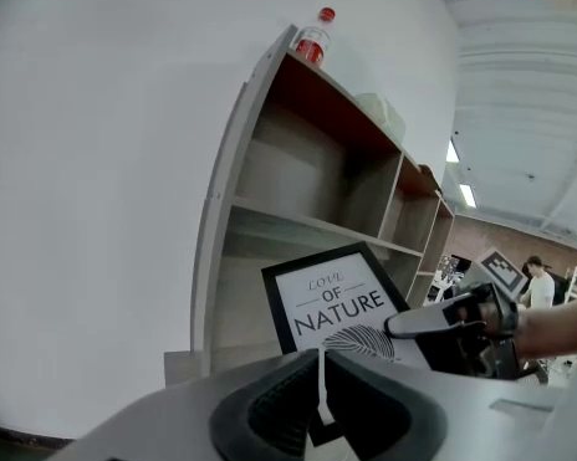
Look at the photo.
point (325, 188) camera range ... 45 centimetres
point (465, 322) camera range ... 13 centimetres
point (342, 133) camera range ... 39 centimetres
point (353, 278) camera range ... 21 centimetres
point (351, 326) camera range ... 17 centimetres
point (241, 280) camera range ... 39 centimetres
